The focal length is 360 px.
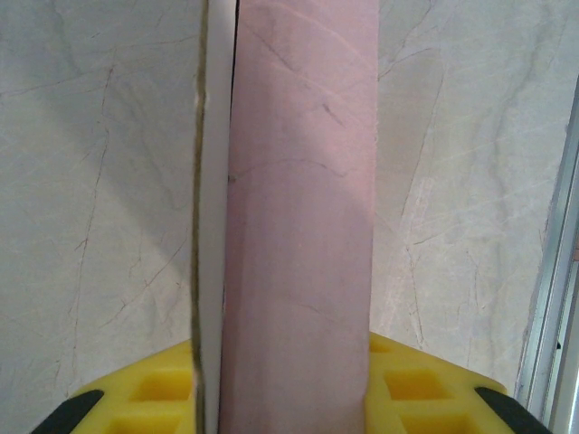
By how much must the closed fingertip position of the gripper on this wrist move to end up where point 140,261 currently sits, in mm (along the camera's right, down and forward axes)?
(-76, -12, 94)

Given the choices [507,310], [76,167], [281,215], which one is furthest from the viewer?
[507,310]

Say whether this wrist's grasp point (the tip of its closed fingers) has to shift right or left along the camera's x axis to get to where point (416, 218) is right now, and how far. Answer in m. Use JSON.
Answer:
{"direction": "right", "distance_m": 0.078}

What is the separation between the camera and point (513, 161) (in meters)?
0.22

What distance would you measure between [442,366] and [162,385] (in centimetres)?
5.6

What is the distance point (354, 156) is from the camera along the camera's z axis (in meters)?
0.06

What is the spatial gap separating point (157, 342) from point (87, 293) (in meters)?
0.04

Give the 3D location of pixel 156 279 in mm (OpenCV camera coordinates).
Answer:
(-67, 32, 186)

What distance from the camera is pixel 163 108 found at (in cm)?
20.0

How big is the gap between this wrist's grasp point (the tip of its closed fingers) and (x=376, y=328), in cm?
12.0

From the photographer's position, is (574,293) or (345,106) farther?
(574,293)

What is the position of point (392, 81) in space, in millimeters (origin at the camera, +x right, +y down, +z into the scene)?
(68, -85, 221)

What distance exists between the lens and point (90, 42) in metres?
0.20

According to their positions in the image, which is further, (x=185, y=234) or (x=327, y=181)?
(x=185, y=234)

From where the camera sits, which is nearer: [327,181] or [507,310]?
[327,181]

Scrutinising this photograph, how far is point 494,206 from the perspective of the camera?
0.716ft

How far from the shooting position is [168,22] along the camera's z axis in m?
0.21

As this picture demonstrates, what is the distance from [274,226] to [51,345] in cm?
17.4

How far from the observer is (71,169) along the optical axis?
0.619 feet

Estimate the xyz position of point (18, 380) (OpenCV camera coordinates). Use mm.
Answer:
(-129, 79, 171)

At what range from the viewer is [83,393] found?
6.2cm

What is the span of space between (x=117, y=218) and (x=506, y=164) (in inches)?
9.25

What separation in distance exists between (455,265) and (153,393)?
0.19 metres

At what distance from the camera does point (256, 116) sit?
0.207 ft

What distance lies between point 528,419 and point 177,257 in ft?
0.54

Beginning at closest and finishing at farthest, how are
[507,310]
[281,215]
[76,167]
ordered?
1. [281,215]
2. [76,167]
3. [507,310]

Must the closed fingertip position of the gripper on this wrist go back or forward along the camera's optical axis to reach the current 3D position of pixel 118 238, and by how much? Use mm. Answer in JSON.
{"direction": "forward", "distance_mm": 94}
